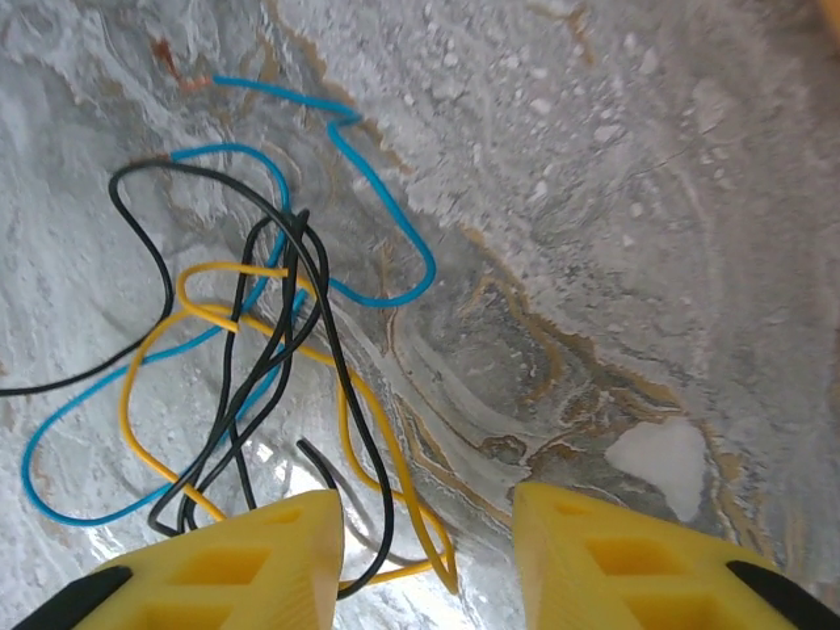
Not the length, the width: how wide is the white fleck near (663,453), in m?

0.018

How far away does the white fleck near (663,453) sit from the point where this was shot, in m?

0.108

